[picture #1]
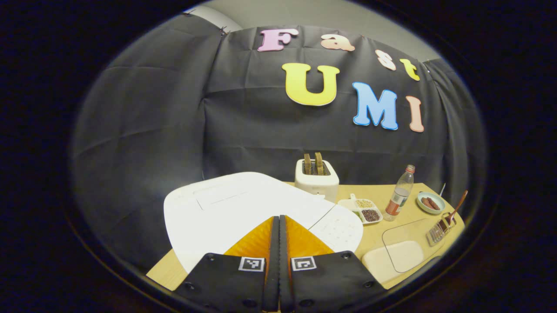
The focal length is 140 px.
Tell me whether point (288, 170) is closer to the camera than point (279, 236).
no
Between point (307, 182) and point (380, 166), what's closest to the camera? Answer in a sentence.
Point (307, 182) is the nearer one.
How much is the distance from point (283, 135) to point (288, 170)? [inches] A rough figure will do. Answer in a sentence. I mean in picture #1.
They're about 9 inches apart.
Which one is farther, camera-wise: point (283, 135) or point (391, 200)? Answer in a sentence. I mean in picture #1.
My answer is point (283, 135).
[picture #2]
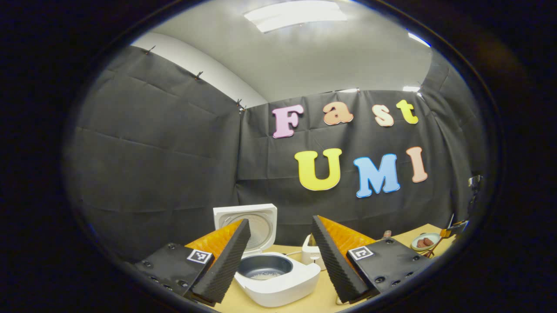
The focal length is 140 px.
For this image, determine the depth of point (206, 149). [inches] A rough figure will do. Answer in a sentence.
It's about 38 inches away.
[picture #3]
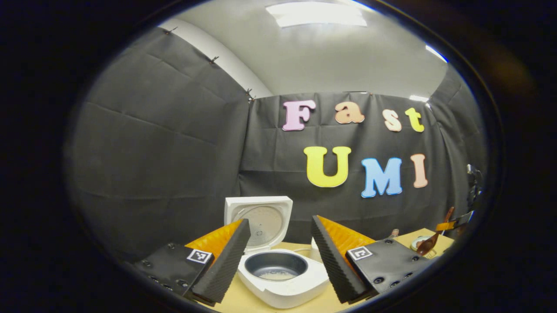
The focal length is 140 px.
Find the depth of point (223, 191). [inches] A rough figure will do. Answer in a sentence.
That's 39 inches.
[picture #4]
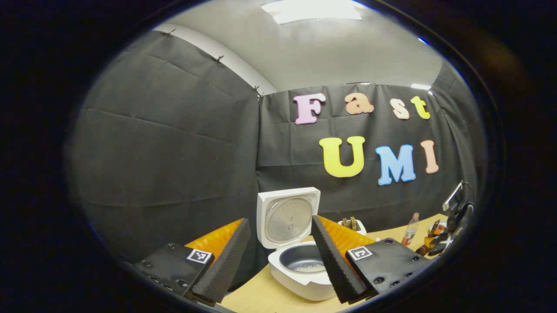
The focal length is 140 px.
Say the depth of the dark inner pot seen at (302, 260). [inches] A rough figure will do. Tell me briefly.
17 inches from the camera.
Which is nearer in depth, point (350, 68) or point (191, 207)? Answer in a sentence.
Point (191, 207) is the nearer one.
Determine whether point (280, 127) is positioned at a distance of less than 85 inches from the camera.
yes
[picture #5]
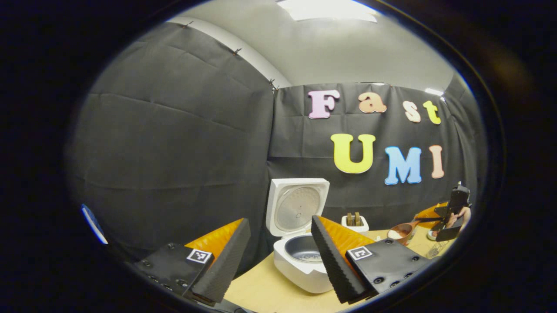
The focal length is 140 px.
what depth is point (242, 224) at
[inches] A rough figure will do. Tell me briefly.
5 inches from the camera.
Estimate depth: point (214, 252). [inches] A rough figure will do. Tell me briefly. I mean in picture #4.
3 inches from the camera.
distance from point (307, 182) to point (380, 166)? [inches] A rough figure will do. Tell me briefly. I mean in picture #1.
Roughly 26 inches in a straight line.
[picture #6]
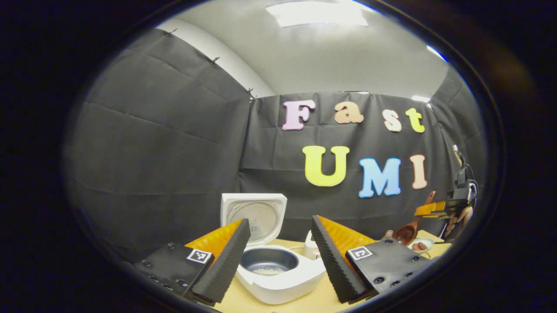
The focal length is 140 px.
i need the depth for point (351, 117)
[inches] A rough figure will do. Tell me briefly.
Somewhere near 40 inches.
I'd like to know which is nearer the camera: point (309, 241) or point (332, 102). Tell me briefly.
point (309, 241)
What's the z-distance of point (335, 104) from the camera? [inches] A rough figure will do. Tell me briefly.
Maybe 43 inches.
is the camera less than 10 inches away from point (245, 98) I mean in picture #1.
no
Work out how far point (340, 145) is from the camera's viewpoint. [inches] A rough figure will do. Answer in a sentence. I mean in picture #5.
It's 39 inches away.
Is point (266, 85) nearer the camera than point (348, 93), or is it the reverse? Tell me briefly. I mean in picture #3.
Closer: point (348, 93)
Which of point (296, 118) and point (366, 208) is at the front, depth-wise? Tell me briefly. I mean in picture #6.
Point (366, 208), I think.
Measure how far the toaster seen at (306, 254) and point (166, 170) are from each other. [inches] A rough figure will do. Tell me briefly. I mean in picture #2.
36 inches or so.
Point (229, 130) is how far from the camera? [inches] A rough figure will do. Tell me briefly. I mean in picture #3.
Somewhere near 43 inches.
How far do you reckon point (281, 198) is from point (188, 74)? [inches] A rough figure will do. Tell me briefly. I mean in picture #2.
About 54 inches, straight-line.
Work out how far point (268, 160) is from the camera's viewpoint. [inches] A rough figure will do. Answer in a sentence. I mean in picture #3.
The camera is 44 inches from point (268, 160).
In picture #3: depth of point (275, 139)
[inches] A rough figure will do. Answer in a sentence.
I'd say 46 inches.
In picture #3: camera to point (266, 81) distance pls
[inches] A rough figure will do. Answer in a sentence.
I'd say 106 inches.
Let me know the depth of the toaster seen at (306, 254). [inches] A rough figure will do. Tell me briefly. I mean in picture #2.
About 19 inches from the camera.
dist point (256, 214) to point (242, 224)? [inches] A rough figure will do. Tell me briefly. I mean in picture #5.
Roughly 41 inches in a straight line.
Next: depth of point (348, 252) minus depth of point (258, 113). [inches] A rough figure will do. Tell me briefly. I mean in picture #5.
Something like -42 inches.
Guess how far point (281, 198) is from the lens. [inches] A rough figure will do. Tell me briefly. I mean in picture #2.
40 inches or so.
